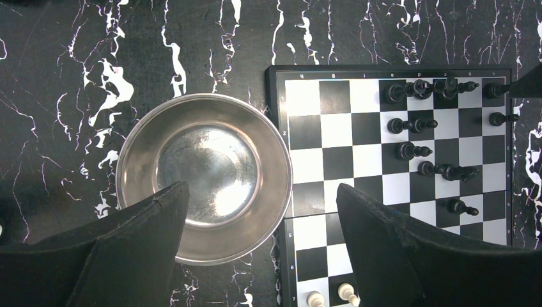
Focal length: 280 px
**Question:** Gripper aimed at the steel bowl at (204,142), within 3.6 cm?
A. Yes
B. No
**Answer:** B. No

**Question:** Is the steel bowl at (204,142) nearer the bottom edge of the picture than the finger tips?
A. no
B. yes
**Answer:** A. no

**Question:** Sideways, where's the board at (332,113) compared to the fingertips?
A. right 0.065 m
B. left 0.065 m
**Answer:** A. right 0.065 m

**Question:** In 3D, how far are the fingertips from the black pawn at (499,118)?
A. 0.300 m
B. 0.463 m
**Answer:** A. 0.300 m

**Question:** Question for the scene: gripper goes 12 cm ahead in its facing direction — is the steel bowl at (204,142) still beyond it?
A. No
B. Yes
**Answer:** A. No

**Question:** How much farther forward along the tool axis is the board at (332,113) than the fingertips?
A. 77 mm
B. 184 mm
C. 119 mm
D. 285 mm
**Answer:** C. 119 mm

